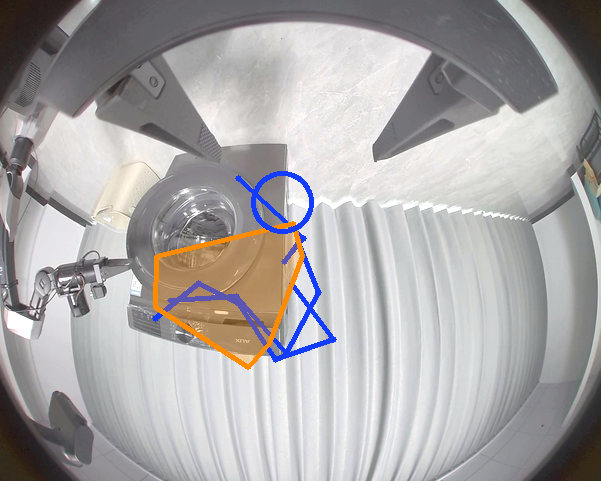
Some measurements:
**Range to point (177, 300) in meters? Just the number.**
0.418

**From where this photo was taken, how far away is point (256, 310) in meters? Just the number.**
0.428

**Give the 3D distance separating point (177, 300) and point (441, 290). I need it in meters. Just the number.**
1.511

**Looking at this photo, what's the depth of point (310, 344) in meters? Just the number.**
0.842

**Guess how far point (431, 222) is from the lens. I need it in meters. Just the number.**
1.117

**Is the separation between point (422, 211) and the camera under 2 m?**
yes

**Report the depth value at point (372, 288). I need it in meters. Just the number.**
0.959

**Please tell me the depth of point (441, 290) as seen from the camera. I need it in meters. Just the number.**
0.925

